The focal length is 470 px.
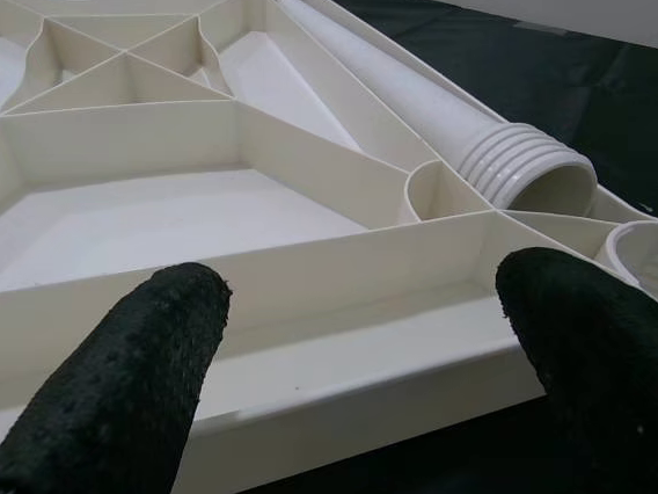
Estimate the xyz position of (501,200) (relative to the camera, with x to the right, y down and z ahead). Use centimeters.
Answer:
(6.7, -1.8, 18.1)

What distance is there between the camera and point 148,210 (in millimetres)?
228

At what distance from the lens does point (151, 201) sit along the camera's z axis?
235mm

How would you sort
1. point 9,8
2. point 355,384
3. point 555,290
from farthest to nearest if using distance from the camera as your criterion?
point 9,8
point 355,384
point 555,290

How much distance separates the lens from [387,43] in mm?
335

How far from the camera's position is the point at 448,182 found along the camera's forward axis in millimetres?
201

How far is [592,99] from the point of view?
399 millimetres

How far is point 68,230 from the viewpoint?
0.692ft

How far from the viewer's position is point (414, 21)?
1.811 feet

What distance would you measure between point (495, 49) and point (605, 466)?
51.3 centimetres

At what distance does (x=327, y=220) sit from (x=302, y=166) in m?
0.033

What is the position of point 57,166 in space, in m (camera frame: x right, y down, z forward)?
(-0.138, -0.041, 0.237)

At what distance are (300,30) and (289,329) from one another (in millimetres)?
286

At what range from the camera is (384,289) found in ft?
0.603

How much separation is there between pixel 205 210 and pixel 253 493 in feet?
0.447

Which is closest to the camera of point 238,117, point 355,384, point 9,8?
point 355,384

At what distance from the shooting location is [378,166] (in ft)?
0.680

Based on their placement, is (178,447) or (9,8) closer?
(178,447)

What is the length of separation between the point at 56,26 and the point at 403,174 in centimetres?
28.7

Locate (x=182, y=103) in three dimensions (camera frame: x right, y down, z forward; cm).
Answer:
(-7.5, -7.4, 24.0)

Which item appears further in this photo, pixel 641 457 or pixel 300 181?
pixel 300 181

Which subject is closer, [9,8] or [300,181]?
[300,181]
